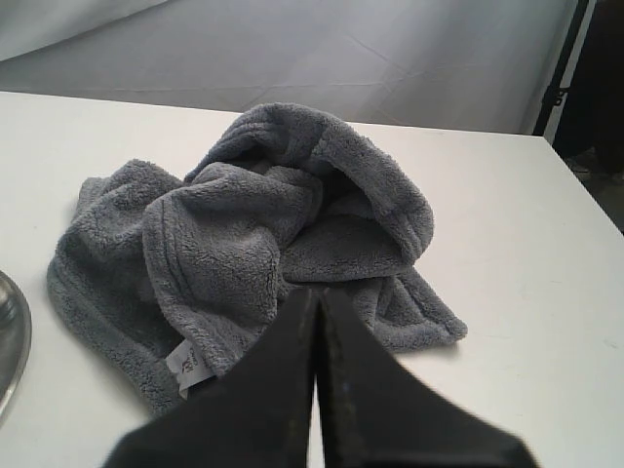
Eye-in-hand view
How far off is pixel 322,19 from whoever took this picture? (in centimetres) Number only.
103.9
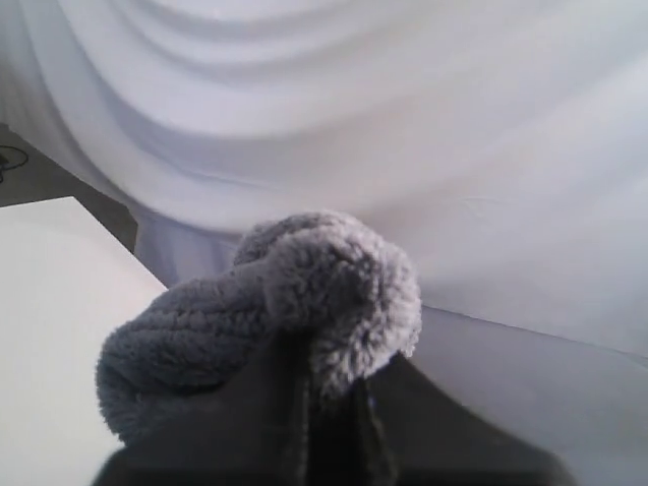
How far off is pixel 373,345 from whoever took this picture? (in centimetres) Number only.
9.2
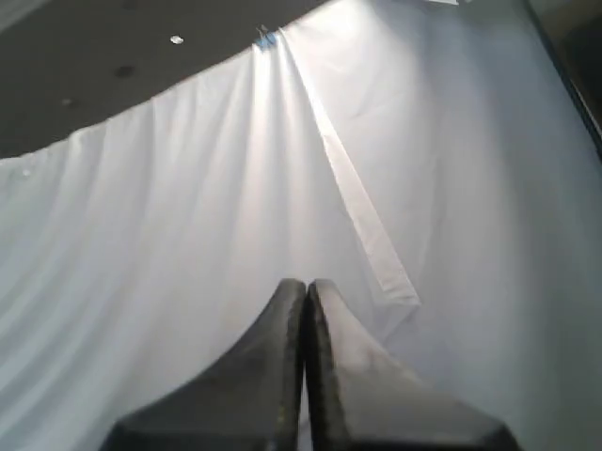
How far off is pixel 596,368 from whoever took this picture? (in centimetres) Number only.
102.9
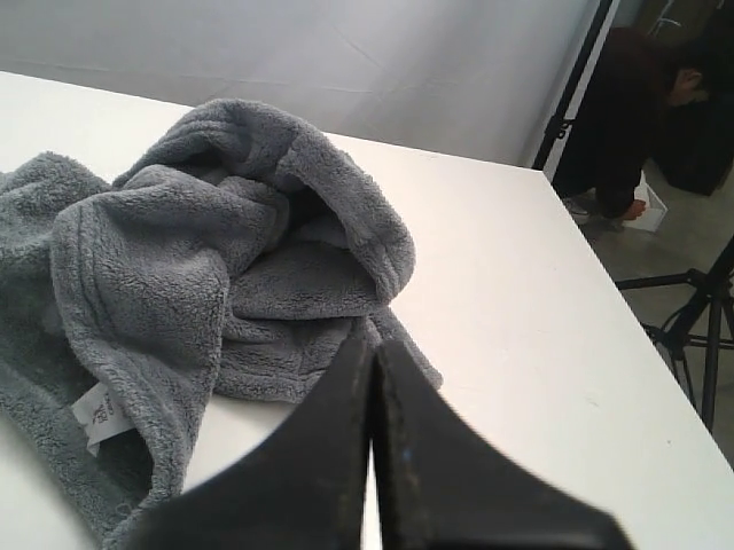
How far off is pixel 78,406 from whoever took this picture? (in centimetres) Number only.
28.7
